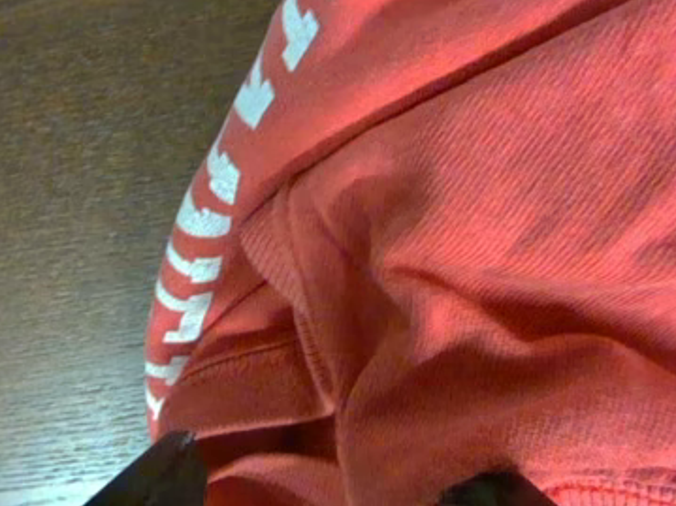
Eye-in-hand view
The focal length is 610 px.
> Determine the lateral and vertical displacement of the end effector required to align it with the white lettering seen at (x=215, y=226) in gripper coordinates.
left: 1 in, up: 1 in
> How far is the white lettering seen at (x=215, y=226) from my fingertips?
2 in
